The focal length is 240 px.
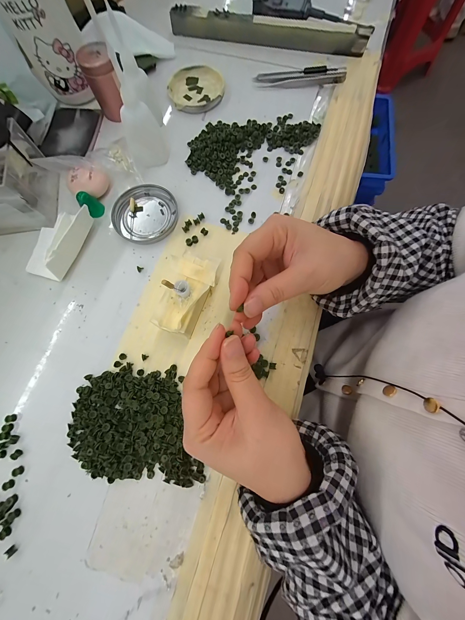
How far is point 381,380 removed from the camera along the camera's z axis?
0.729ft

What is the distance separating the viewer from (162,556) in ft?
0.695

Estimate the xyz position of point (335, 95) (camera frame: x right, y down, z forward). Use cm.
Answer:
(14.5, -30.0, 33.3)

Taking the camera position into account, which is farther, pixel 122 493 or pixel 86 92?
pixel 86 92

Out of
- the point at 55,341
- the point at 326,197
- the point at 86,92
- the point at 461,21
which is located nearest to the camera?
the point at 55,341

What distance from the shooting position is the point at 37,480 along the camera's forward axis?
230 mm

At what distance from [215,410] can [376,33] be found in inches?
23.35

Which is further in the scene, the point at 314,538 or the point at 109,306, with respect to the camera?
the point at 109,306

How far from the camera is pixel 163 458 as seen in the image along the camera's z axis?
222mm

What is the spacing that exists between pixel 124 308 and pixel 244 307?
0.541ft

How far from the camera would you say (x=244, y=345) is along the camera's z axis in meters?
0.179

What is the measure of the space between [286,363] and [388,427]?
100mm

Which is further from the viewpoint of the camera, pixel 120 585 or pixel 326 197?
pixel 326 197

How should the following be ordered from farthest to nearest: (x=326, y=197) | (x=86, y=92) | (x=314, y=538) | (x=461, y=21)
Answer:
(x=461, y=21)
(x=86, y=92)
(x=326, y=197)
(x=314, y=538)

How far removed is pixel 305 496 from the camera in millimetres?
152

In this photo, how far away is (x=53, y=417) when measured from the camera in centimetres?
24.1

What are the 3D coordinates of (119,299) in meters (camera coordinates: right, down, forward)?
(-0.131, -0.012, 0.274)

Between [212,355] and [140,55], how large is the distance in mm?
463

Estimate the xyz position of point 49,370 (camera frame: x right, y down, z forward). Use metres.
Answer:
(-0.196, 0.065, 0.254)

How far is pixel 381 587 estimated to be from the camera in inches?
7.23

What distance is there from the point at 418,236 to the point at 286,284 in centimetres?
15.2

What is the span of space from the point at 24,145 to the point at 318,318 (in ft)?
1.270

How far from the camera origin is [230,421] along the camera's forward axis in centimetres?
16.2
